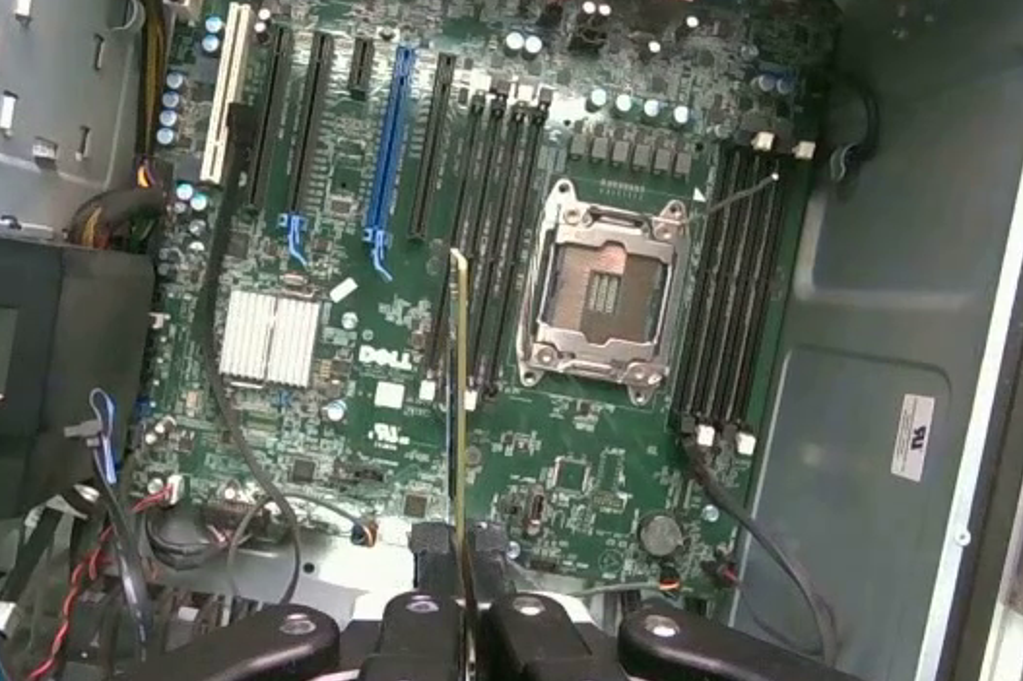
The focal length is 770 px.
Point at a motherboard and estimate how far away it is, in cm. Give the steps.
Pixel: (608, 136)
Edges: (176, 191), (784, 296)
Span in pixels = √((784 − 176)² + (296 − 191)²) = 617 px
Real span ≈ 30.8 cm
Distance = focal length × real span ÷ span in pixels = 770 × 30.8 ÷ 617 = 38.4 cm
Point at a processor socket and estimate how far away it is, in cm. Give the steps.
Pixel: (602, 290)
Edges: (589, 377), (616, 209)
Span in pixels = √((616 − 589)² + (377 − 209)²) = 170 px
Real span ≈ 8.5 cm
Distance = focal length × real span ÷ span in pixels = 770 × 8.5 ÷ 170 = 38.5 cm
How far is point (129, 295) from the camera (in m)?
0.333
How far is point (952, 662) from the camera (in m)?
0.240
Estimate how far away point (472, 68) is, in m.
0.380
